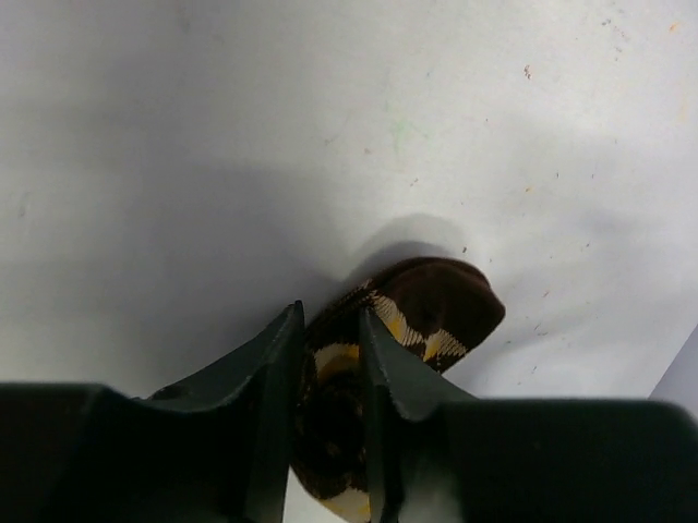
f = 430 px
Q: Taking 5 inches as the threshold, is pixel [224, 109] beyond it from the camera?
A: No.
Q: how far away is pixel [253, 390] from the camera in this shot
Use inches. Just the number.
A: 3.1
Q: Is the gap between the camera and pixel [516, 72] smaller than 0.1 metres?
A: No.
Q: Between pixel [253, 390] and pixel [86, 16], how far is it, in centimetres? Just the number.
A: 7.9
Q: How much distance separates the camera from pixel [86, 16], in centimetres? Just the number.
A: 8.3
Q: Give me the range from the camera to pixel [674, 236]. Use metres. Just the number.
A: 0.355
